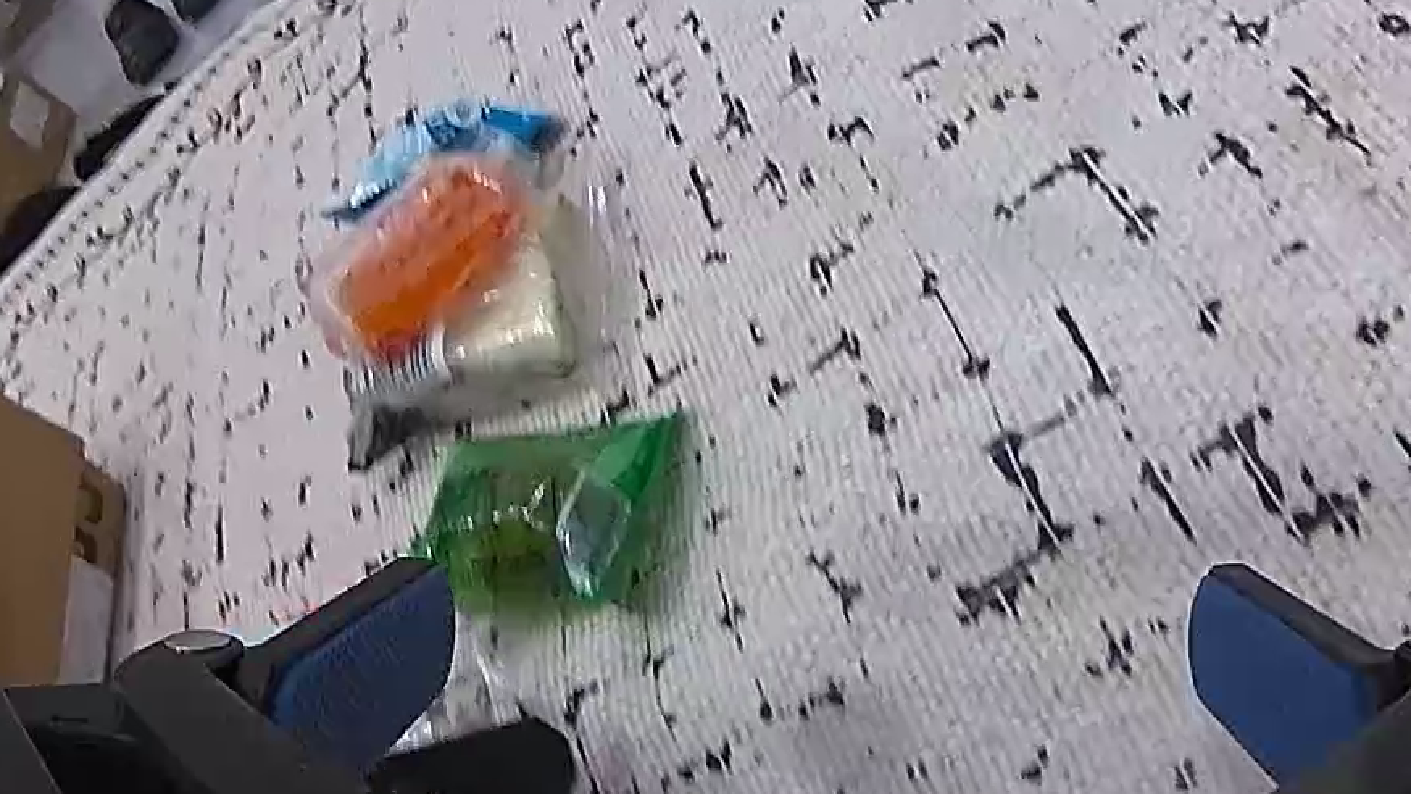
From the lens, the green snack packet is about 225 mm away.
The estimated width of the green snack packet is 35 mm.
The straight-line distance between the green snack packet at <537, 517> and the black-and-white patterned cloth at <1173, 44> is 154 mm.
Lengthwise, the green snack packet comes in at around 49 mm.
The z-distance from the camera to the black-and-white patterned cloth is 226 mm.
